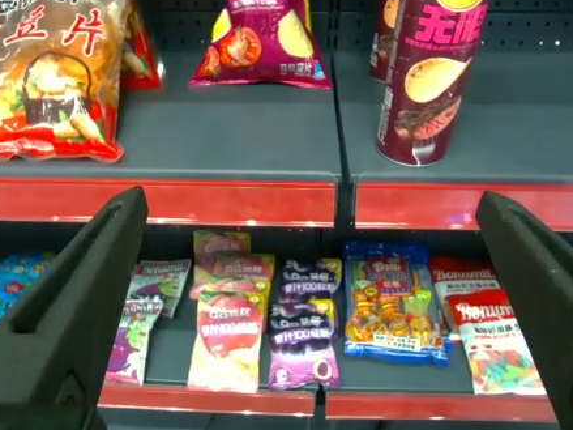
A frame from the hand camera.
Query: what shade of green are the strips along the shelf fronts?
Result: not green, they're red
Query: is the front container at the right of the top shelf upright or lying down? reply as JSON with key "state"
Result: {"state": "upright"}
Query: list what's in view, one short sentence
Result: Snack bags, small candy packets and maroon canisters on dark shelves, with two black gripper fingers at the sides.
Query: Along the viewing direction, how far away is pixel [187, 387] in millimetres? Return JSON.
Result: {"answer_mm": 649}
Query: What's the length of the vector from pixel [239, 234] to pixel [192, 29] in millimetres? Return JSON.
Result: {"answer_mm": 381}
